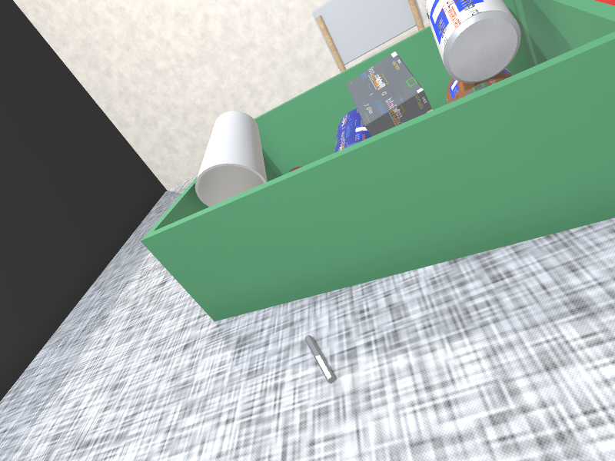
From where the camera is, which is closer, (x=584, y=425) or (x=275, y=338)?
(x=584, y=425)

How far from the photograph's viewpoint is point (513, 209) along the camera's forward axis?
27.3cm

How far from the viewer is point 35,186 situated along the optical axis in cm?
73.6

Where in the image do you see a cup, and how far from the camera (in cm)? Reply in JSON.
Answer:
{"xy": [231, 150], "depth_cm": 41.5}

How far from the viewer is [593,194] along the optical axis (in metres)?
0.256

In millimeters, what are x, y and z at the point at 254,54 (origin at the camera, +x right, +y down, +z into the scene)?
(-358, -1194, 2587)

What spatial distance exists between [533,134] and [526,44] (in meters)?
0.278

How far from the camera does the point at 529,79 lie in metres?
0.223

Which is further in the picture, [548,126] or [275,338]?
[275,338]

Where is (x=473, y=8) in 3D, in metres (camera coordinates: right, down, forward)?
(0.145, -0.195, 0.334)

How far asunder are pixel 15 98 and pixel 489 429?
977 millimetres

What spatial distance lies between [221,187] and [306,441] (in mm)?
313

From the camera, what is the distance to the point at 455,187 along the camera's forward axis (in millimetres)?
271

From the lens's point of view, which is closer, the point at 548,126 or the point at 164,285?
the point at 548,126

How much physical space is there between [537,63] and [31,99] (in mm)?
937

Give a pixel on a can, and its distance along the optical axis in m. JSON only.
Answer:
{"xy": [473, 37], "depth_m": 0.336}

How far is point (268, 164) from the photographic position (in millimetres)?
618

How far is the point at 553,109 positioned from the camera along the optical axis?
0.230 meters

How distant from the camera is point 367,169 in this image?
0.906ft
